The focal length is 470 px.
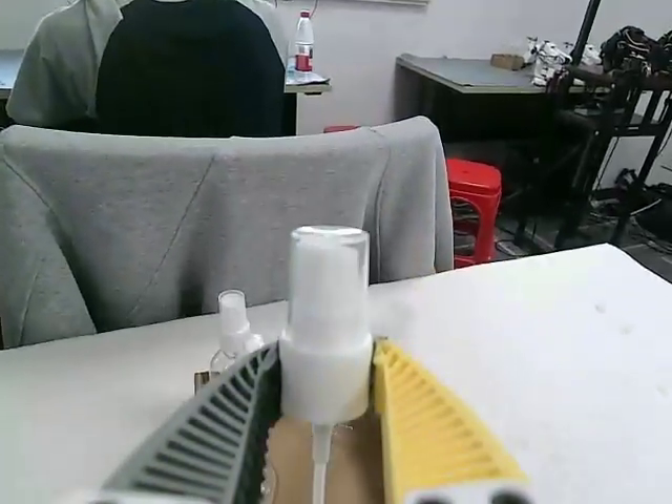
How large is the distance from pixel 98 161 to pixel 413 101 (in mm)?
2027

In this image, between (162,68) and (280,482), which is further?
(162,68)

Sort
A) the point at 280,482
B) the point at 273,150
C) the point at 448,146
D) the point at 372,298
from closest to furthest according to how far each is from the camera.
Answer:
the point at 280,482, the point at 273,150, the point at 372,298, the point at 448,146

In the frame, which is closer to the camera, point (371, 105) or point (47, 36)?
point (47, 36)

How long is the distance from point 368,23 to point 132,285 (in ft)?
6.176

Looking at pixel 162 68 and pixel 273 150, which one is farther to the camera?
pixel 162 68

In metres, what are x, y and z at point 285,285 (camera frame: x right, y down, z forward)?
(-0.059, 0.036, 0.544)

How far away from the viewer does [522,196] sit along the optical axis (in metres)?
2.033

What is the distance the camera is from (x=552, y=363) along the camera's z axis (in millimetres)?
498

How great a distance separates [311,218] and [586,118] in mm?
1453

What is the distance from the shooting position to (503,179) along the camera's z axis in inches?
84.06

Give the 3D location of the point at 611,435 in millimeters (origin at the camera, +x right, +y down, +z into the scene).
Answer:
(246, 162, 424)

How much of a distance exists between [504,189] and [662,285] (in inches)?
62.24

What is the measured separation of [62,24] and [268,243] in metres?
0.453

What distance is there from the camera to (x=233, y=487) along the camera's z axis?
0.076 m

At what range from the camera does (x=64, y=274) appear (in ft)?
1.520

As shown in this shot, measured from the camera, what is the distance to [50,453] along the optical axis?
388mm

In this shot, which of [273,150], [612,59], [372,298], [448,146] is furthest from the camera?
[448,146]

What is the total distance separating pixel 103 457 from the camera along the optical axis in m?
0.387

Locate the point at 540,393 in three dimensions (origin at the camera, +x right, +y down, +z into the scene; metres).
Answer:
(0.199, 0.136, 0.464)

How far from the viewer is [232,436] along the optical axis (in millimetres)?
88

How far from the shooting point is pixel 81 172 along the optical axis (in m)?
0.424

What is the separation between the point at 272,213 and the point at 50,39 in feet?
1.476
